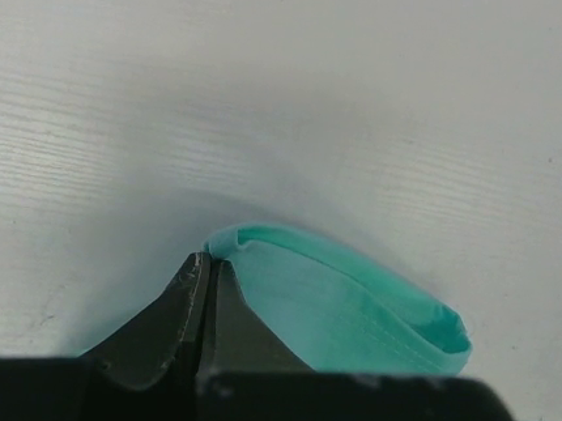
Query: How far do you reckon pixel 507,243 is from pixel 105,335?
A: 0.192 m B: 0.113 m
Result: A
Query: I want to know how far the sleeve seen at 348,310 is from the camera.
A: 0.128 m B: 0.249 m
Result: B
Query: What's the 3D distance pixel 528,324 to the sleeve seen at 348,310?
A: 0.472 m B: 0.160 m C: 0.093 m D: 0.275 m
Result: C
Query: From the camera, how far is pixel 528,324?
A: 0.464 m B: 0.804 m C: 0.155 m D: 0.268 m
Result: D
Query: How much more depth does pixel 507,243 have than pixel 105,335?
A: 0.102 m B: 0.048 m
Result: B
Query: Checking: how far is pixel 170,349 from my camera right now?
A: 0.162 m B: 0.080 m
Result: B
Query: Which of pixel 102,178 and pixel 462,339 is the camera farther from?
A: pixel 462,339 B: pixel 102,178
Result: A
